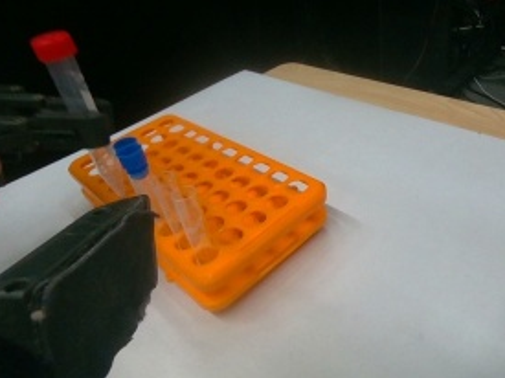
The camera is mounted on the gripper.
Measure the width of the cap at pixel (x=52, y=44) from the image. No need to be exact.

2 cm.

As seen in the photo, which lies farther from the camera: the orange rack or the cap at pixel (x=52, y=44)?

The orange rack.

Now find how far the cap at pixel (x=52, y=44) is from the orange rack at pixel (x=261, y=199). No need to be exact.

16 cm.

